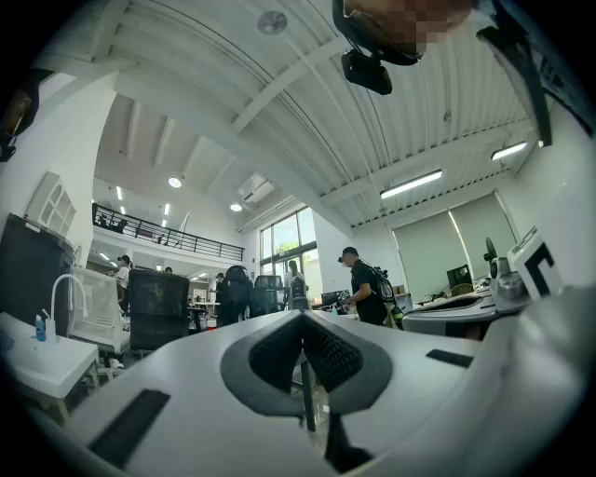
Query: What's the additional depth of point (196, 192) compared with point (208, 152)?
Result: About 1.18 meters
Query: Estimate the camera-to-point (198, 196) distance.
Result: About 5.11 meters
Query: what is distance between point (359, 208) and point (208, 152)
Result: About 5.11 meters
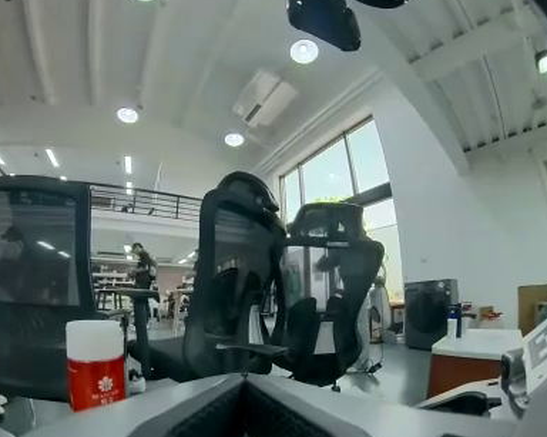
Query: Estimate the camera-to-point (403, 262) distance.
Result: About 3.16 meters
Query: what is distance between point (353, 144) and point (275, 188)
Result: About 2.32 meters
